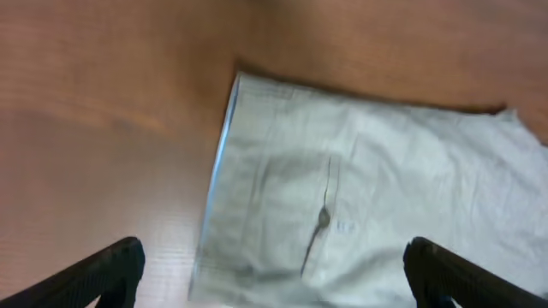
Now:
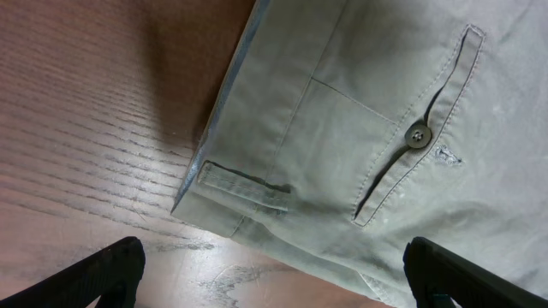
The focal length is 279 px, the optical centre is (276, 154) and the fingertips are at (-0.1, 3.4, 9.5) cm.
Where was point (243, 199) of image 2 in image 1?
[224, 282]
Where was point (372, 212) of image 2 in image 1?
[311, 271]
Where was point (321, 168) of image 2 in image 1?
[268, 251]
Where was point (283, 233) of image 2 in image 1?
[255, 297]
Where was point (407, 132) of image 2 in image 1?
[318, 217]
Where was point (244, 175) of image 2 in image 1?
[221, 269]
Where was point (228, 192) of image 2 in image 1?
[214, 280]
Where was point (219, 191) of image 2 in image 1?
[210, 280]
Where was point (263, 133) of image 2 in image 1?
[228, 240]
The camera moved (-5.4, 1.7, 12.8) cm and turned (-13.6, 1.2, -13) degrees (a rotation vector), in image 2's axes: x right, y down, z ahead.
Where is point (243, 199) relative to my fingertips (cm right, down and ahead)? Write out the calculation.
In image 1: (224, 282)
Lens distortion: small
Without the rotation = (224, 282) rotated by (13.6, -1.2, 13) degrees = (203, 195)
Disparity in x = 203 − 243 = -40 px
Pixels from centre = 203 − 276 = -73 px
Depth = (focal length × move right − pixels from centre × move ahead) ÷ disparity = (279 × (-5.4) − (-73) × 12.8) ÷ (-40) = (-1506.6 − (-934.4)) ÷ (-40) = -572.2 ÷ (-40) = 14.3 cm
Right of the camera = (x − centre x) × depth ÷ focal length = (243 − 276) × 14.3 ÷ 279 = -1.7 cm
Down from the camera = (y − centre y) × depth ÷ focal length = (199 − 154) × 14.3 ÷ 279 = 2.3 cm
Offset = (right, down, depth) − fingertips = (-1.7, 2.3, 14.3) − (-0.1, 3.4, 9.5) = (-1.6, -1.1, 4.8) cm
Between the fingers? no
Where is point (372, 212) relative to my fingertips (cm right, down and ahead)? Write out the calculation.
In image 1: (311, 271)
Lens distortion: small
Without the rotation = (311, 271) rotated by (13.6, -1.2, 13) degrees = (285, 203)
Disparity in x = 285 − 372 = -87 px
Pixels from centre = 285 − 276 = 9 px
Depth = (focal length × move right − pixels from centre × move ahead) ÷ disparity = (279 × (-5.4) − 9 × 12.8) ÷ (-87) = (-1506.6 − 115.2) ÷ (-87) = -1621.8 ÷ (-87) = 18.6 cm
Right of the camera = (x − centre x) × depth ÷ focal length = (372 − 276) × 18.6 ÷ 279 = 6.4 cm
Down from the camera = (y − centre y) × depth ÷ focal length = (212 − 154) × 18.6 ÷ 279 = 3.9 cm
Offset = (right, down, depth) − fingertips = (6.4, 3.9, 18.6) − (-0.1, 3.4, 9.5) = (6.5, 0.5, 9.1) cm
Between the fingers? no
